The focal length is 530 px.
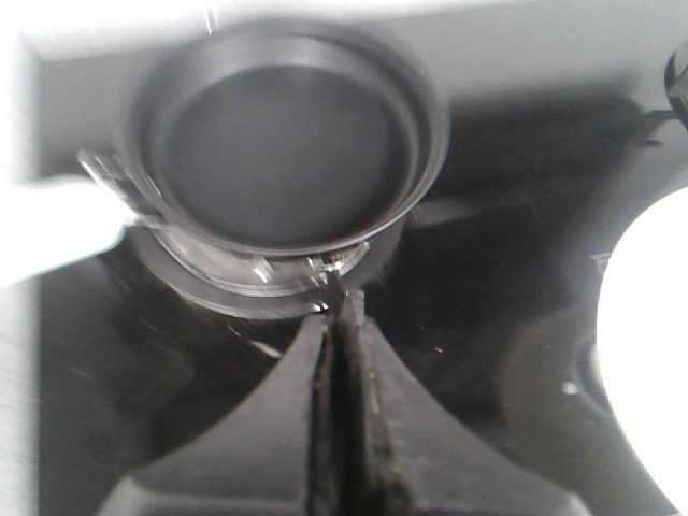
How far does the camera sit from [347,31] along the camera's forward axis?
324 mm

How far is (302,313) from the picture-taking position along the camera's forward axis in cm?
30.5

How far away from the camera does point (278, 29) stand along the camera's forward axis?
1.073ft

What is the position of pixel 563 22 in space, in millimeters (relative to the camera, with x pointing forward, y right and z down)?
(485, 200, -194)

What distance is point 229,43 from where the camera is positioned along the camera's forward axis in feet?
1.060

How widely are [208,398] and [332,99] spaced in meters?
0.188

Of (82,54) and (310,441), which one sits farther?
(82,54)

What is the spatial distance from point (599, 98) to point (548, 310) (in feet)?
0.652

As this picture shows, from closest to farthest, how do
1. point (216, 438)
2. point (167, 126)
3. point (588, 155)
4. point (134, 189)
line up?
point (216, 438)
point (134, 189)
point (167, 126)
point (588, 155)

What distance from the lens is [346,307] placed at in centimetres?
11.3

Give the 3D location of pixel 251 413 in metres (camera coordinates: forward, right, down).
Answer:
(0.071, -0.013, 0.024)

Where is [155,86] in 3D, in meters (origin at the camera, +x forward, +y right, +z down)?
(0.300, -0.107, -0.084)

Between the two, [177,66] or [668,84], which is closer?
[177,66]

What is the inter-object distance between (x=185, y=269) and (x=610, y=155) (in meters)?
0.308

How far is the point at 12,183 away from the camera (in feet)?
1.174

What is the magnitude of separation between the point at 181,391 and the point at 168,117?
0.502 ft

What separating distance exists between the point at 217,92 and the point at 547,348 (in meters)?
0.250

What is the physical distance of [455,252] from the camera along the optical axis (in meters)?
0.345

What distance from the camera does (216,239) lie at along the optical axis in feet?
0.786

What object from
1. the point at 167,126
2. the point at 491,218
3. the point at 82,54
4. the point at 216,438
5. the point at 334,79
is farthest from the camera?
the point at 82,54

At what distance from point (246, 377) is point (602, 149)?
0.978 feet

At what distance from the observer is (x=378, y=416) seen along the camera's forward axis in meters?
0.072

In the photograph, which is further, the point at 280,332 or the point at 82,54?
the point at 82,54
